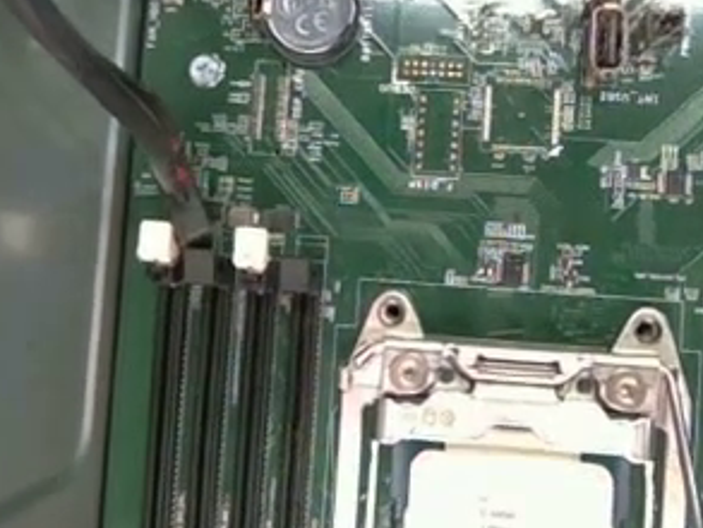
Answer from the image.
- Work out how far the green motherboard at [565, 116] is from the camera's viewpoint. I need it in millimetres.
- 209 mm
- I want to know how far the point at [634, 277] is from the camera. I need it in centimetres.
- 21 cm
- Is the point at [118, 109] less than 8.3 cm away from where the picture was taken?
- no
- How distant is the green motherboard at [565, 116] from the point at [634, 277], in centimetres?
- 4 cm
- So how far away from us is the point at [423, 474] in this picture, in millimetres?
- 204 mm
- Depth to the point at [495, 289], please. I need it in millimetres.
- 211 mm
